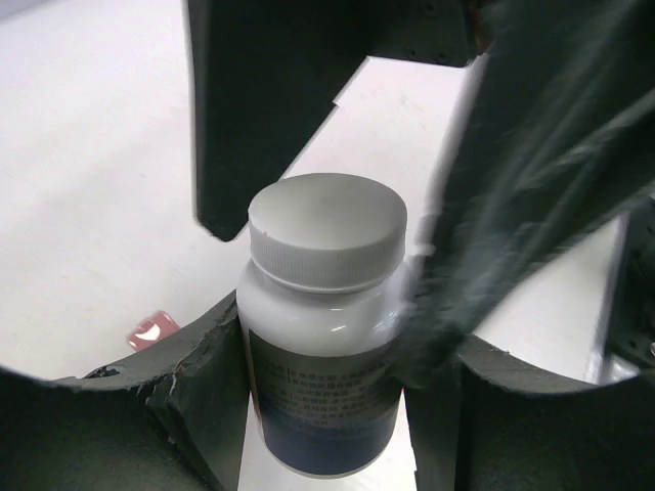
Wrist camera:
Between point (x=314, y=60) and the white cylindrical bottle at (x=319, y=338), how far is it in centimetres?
8
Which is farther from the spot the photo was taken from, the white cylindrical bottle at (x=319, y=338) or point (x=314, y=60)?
point (x=314, y=60)
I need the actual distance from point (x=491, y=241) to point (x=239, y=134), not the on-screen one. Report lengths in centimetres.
7
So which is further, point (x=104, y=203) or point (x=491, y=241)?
point (x=104, y=203)
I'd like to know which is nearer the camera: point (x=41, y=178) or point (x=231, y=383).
point (x=231, y=383)
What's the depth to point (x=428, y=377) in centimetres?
10
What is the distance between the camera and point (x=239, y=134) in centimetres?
11
